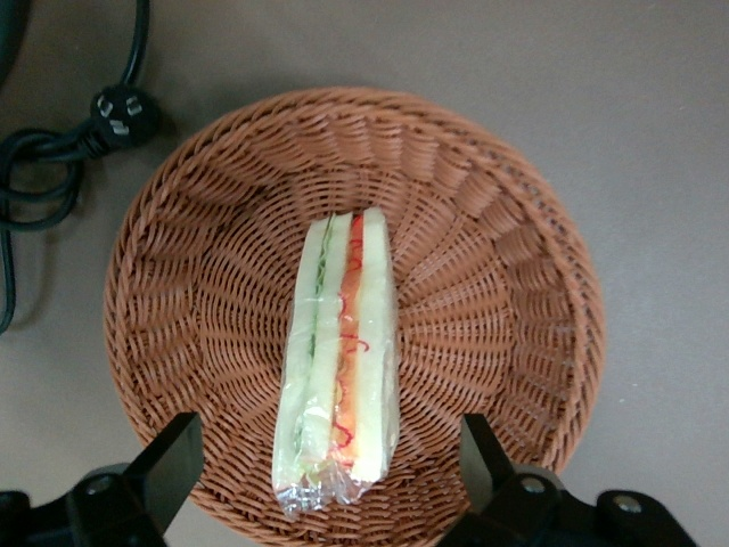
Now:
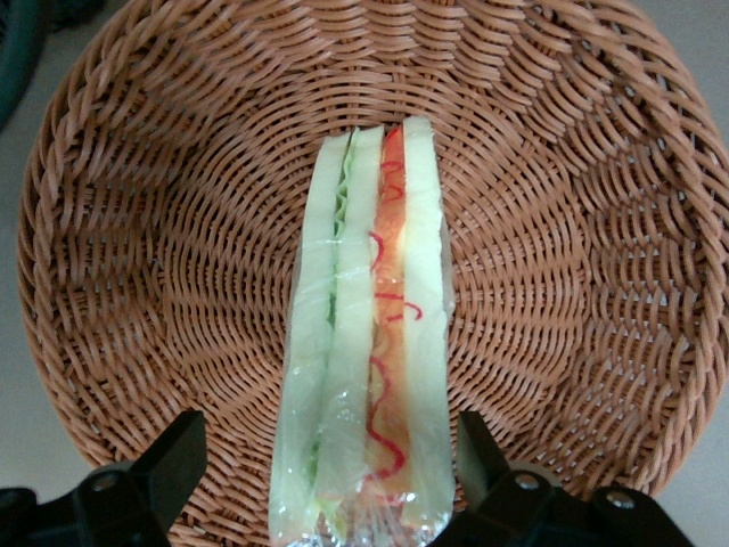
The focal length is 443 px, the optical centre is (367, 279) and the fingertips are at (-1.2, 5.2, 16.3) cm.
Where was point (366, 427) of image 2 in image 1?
[330, 419]
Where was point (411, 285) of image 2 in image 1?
[363, 328]
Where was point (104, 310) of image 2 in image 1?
[159, 344]
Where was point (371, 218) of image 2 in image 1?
[339, 283]
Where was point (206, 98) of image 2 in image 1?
[230, 195]
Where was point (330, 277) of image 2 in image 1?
[312, 324]
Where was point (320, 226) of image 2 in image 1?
[306, 288]
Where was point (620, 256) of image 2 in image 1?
[528, 298]
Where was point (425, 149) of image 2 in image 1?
[377, 233]
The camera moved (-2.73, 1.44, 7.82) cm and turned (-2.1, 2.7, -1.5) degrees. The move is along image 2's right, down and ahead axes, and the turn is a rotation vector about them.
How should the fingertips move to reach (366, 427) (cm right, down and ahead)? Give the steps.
Match in image 1: (330, 419)
Lens distortion: small
With the camera's turn undone = (330, 419) rotated by (2.1, -2.7, 1.5) degrees = (306, 401)
Shift in x = 306 − 366 = -60 px
Pixels from centre = 306 − 367 = -61 px
Depth = (focal length × move right − pixels from centre × move ahead) / shift = (443 × (-2.73) − (-61) × 7.82) / (-60) = (-1209.39 − (-477.02)) / (-60) = -732.37 / (-60) = 12.2 cm
Right of the camera = (x − centre x) × depth / focal length = (366 − 367) × 12.2 / 443 = 0.0 cm
Down from the camera = (y − centre y) × depth / focal length = (427 − 279) × 12.2 / 443 = 4.1 cm
Offset = (right, down, depth) − fingertips = (0.0, 4.1, 12.2) − (-1.2, 5.2, 16.3) = (1.2, -1.1, -4.1) cm
Would closing now pinch that exact spot? no
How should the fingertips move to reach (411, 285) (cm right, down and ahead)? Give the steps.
Match in image 1: (363, 328)
Lens distortion: small
With the camera's turn undone = (363, 328) rotated by (2.1, -2.7, 1.5) degrees = (341, 311)
Shift in x = 341 − 411 = -70 px
Pixels from centre = 341 − 367 = -26 px
Depth = (focal length × move right − pixels from centre × move ahead) / shift = (443 × (-2.73) − (-26) × 7.82) / (-70) = (-1209.39 − (-203.32)) / (-70) = -1006.07 / (-70) = 14.4 cm
Right of the camera = (x − centre x) × depth / focal length = (411 − 367) × 14.4 / 443 = 1.4 cm
Down from the camera = (y − centre y) × depth / focal length = (285 − 279) × 14.4 / 443 = 0.2 cm
Offset = (right, down, depth) − fingertips = (1.4, 0.2, 14.4) − (-1.2, 5.2, 16.3) = (2.6, -5.0, -1.9) cm
Would closing now pinch that exact spot? no
